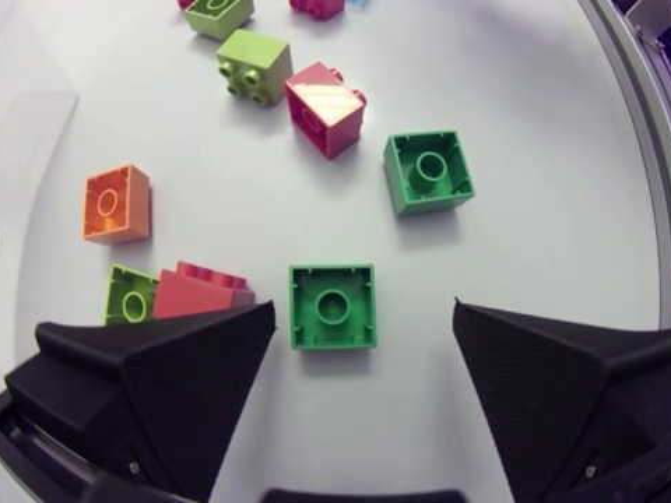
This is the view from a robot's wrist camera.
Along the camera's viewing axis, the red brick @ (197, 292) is 11 cm out.
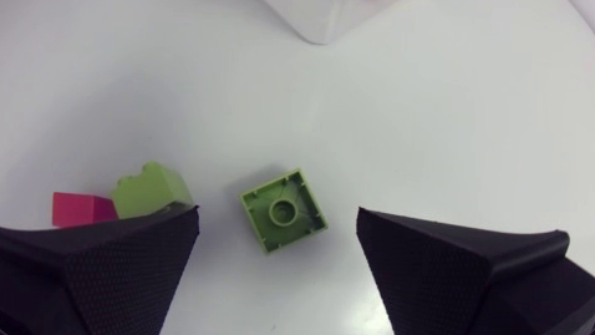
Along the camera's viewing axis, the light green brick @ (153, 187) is 12 cm out.
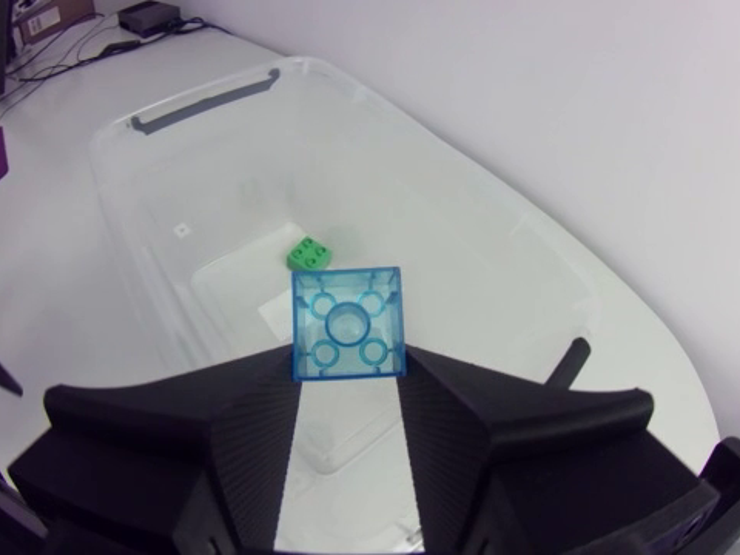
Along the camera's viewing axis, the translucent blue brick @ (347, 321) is 10 cm out.
